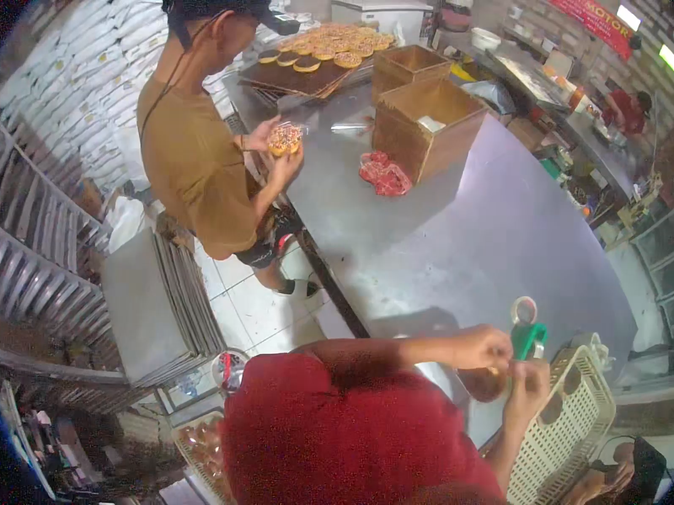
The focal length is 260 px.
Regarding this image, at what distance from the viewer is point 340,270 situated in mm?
693

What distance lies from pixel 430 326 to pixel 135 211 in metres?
1.791

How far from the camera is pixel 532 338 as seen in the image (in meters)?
0.504

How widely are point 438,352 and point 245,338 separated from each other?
126.7 centimetres

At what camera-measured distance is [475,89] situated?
143.3cm

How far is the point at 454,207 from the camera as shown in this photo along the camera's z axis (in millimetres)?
734

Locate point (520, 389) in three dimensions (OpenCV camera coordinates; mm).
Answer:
(283, 219, 288)

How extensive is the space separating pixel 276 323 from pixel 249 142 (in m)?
1.077

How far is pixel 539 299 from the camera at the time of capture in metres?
0.639

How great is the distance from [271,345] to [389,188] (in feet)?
3.659

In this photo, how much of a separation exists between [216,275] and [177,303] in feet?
1.701

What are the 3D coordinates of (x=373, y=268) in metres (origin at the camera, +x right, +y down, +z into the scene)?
(0.098, 0.044, 0.688)

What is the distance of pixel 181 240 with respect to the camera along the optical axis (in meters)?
1.479

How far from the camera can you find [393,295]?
65.7 centimetres

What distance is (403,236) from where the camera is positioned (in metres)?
0.718

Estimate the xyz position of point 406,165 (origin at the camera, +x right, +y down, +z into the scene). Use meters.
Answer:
(0.206, -0.260, 0.730)

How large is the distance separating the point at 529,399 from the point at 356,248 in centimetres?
56.3

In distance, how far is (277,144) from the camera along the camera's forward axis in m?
0.673
